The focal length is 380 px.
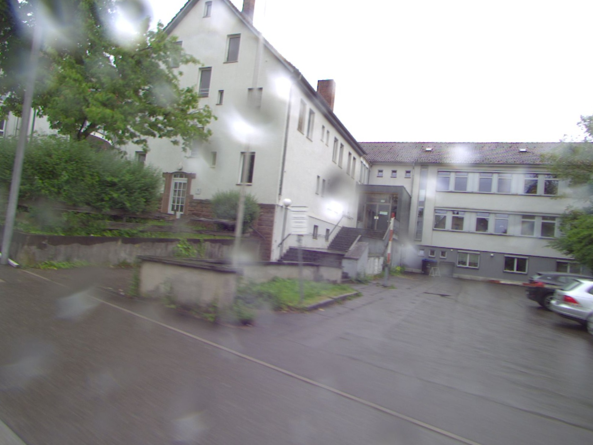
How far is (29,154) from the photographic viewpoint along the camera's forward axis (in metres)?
9.17

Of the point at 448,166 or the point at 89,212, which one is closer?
the point at 89,212

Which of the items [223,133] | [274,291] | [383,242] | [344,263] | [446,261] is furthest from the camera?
[446,261]

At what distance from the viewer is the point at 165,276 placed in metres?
6.89

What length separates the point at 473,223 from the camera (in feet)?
105

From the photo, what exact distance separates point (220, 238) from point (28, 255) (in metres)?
7.44

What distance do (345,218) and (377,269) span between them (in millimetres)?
7190

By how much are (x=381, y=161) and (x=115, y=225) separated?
1124 inches

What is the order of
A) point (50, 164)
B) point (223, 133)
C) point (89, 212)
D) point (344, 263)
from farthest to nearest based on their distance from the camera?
point (223, 133)
point (344, 263)
point (89, 212)
point (50, 164)

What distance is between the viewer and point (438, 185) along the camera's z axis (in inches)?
1328

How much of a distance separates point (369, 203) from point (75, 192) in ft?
81.6

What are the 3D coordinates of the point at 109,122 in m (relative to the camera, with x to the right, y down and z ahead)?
(-5.03, -2.60, 10.59)

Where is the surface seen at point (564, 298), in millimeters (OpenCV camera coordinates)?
(7865, 2139, 10790)

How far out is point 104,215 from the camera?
1035cm

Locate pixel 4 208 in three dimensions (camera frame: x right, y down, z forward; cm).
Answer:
(-733, -32, 992)

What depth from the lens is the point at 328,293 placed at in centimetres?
1045

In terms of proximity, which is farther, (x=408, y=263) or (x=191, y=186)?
(x=408, y=263)

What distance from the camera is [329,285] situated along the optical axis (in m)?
12.2

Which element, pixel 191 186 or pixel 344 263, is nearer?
pixel 344 263

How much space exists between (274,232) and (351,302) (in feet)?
27.7

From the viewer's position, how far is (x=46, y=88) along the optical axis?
10694 millimetres

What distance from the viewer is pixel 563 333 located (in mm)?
9813

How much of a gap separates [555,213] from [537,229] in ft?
5.74
